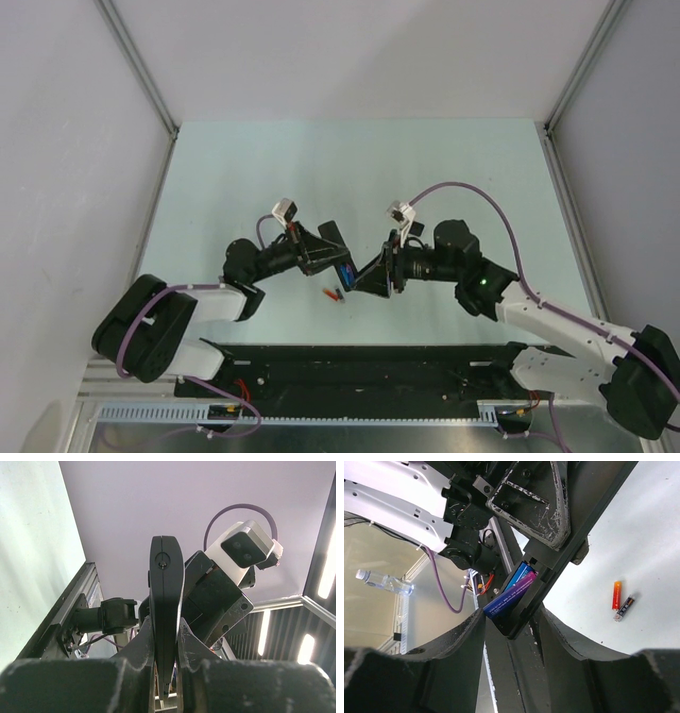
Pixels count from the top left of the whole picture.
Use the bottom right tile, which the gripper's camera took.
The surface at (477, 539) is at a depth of 434 millimetres.
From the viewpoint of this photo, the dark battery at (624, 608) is 286 millimetres away.
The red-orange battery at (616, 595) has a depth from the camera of 300 millimetres.
